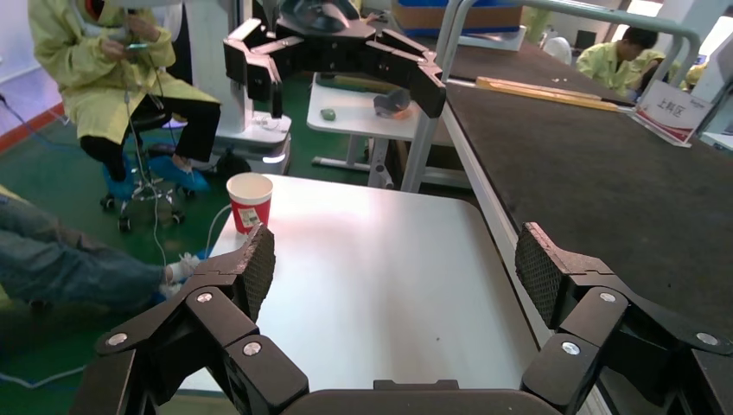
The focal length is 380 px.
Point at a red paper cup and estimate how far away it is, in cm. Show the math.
Position in the image: (249, 201)
Edge pixels: (231, 206), (271, 197)
Size in the image = √((271 − 231)² + (206 − 197)²) = 41 px
Physical size ≈ 7.7 cm
Distance from the camera = focal length × physical size / size in the image = 380 × 7.7 / 41 = 71.4 cm
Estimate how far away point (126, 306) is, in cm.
141.8
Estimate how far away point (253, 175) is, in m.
0.751
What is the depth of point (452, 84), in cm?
104.4
